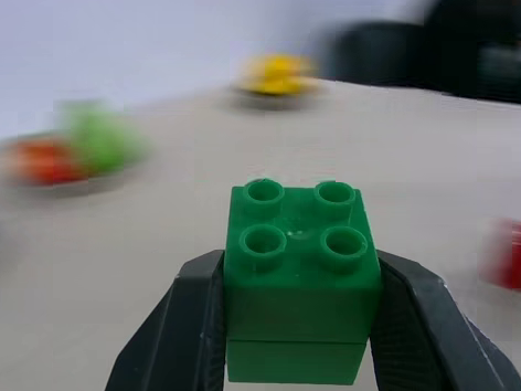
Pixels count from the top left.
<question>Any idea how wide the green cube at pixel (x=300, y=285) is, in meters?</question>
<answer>0.031 meters</answer>
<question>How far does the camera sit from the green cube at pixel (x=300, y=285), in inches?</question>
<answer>3.3 inches</answer>
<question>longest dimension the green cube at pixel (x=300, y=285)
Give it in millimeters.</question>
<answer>48 millimeters</answer>
